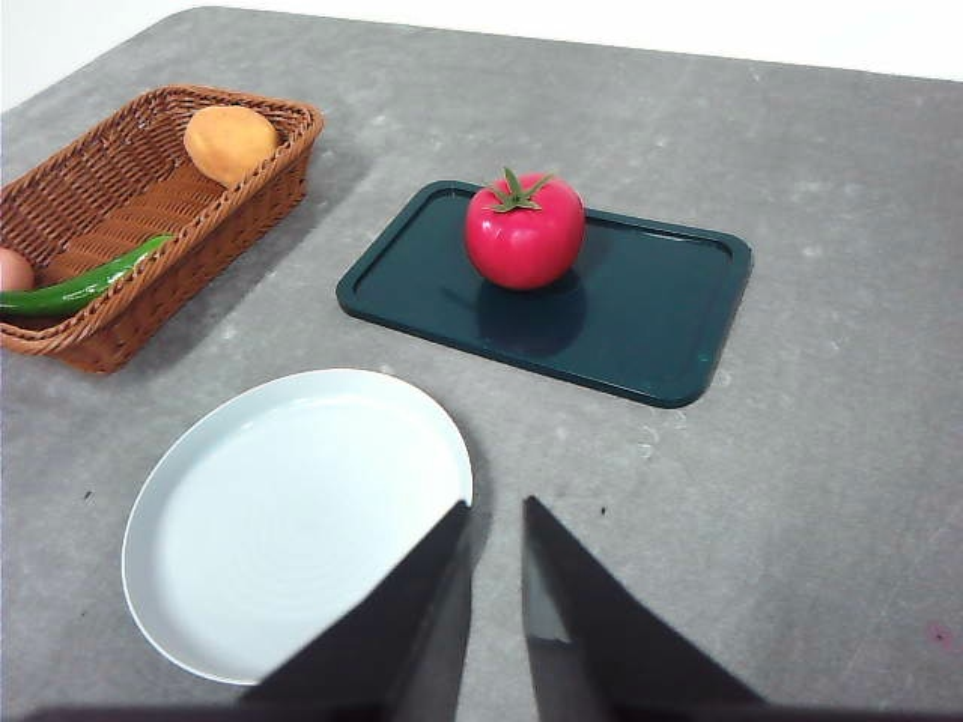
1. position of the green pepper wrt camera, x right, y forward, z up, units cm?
[-29.4, 46.5, 4.0]
